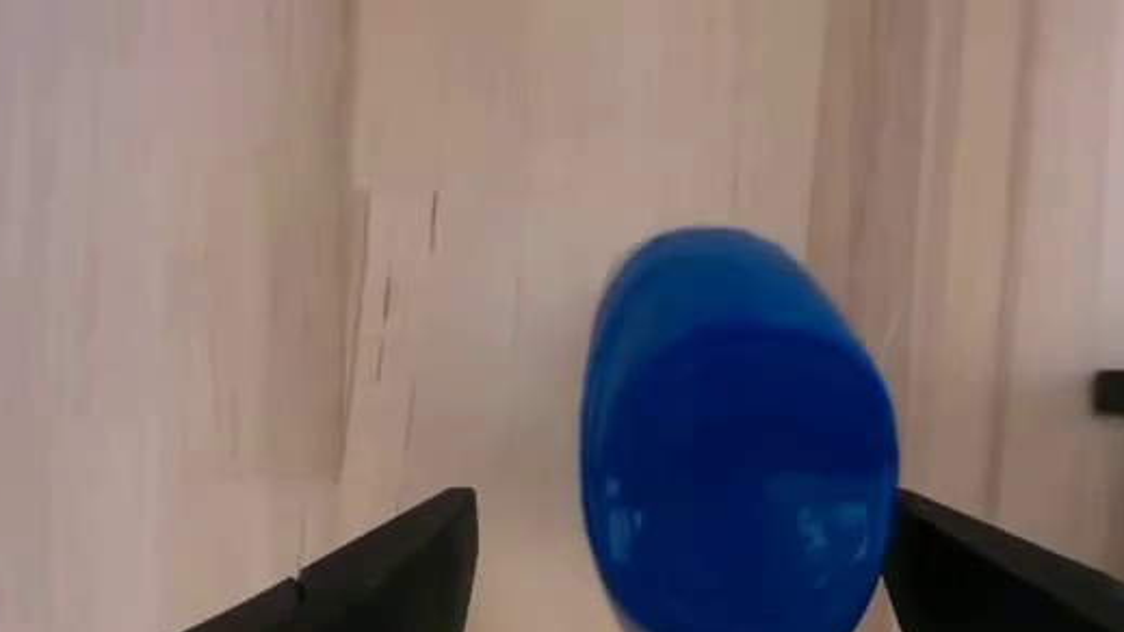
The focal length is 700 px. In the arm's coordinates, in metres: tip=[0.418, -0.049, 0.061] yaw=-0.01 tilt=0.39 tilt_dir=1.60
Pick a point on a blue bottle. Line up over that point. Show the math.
Blue bottle: at (737, 410)
Where the gripper would land: (684, 513)
Offset right in the image ≈ 0.005 m
Offset up in the image ≈ 0.016 m
Image right, in the arm's axes = (cos(yaw), sin(yaw)) = (cos(-0.01), sin(-0.01)) = (1.000, -0.010)
Image up, in the arm's axes = (-sin(yaw), cos(yaw)) = (0.010, 1.000)
Move = offset right × image right + offset up × image up = 0.005 × (1.000, -0.010) + 0.016 × (0.010, 1.000) = (0.005, 0.016) m
Target = tip + move = (0.418, -0.049) + (0.005, 0.016) = (0.423, -0.033) m
Distance to move = √(0.005² + 0.016²) = 0.017 m
Already lined up (within 0.02 m)? 0.017 < 0.02, so yes
